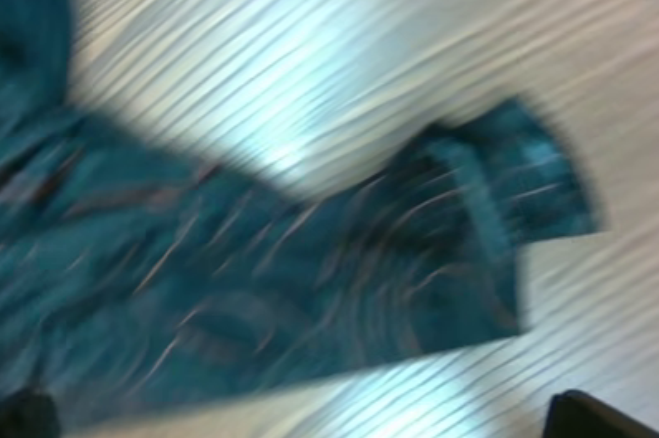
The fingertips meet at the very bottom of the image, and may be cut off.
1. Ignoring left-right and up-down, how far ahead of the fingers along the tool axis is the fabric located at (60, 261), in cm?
25.8 cm
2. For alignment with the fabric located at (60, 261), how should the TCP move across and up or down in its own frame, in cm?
17.0 cm left, then 11.2 cm down
